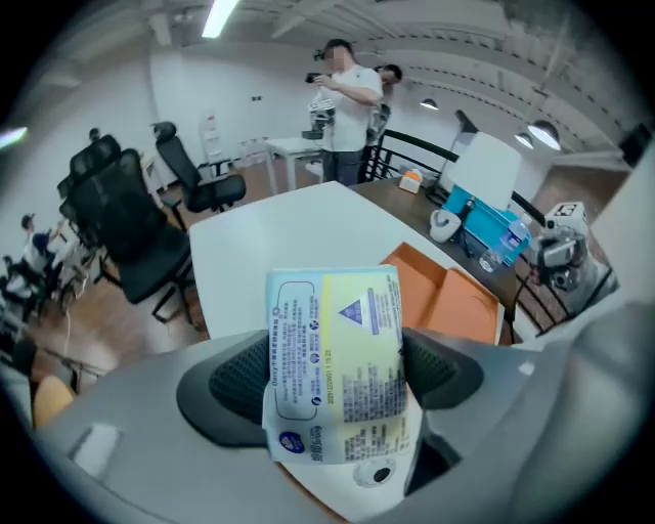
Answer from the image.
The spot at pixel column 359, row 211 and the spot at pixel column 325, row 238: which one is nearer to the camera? the spot at pixel column 325, row 238
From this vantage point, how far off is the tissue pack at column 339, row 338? approx. 0.078 m
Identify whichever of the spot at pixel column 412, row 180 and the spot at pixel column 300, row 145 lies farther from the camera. the spot at pixel column 300, row 145
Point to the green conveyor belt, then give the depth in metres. The camera can't see the green conveyor belt from here.
